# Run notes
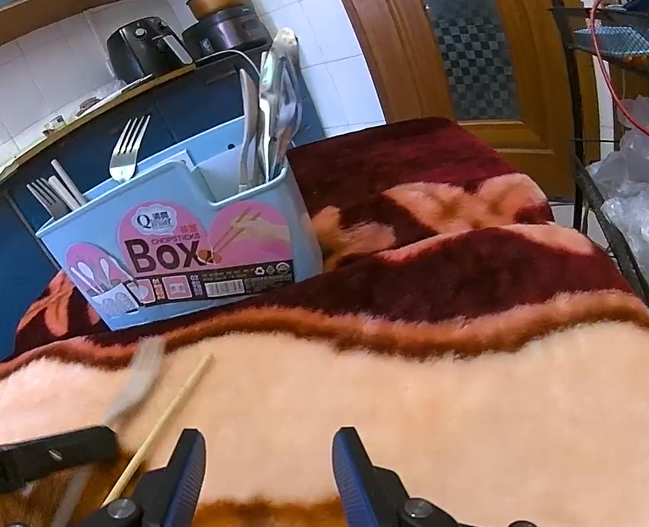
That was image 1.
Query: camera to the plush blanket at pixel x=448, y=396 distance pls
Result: It's about 144 millimetres away.
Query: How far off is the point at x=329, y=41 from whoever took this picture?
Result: The point at x=329, y=41 sits about 1337 millimetres away.
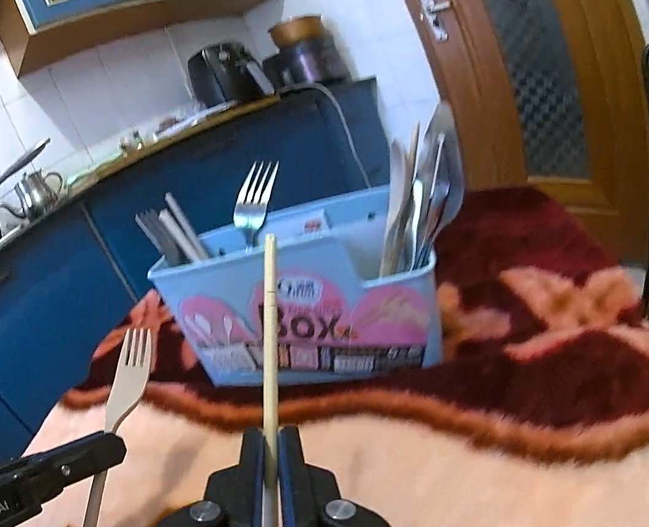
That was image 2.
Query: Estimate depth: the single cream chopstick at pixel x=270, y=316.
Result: Depth: 143 millimetres.
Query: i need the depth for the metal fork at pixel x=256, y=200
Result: 278 millimetres from the camera.
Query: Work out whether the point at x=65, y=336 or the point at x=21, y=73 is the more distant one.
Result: My answer is the point at x=21, y=73.
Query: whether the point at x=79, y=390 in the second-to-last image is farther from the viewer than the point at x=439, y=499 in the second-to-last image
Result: Yes.
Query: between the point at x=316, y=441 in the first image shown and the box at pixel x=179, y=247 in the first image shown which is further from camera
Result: The box at pixel x=179, y=247 in the first image shown is further away.
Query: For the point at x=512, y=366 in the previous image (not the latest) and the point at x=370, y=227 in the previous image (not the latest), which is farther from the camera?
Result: Farther: the point at x=370, y=227 in the previous image (not the latest)
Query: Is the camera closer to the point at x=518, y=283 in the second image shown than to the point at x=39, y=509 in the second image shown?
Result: No.
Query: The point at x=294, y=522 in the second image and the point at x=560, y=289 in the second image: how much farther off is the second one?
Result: About 195 millimetres.
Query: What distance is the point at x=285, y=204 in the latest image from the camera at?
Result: That's 1115 millimetres.
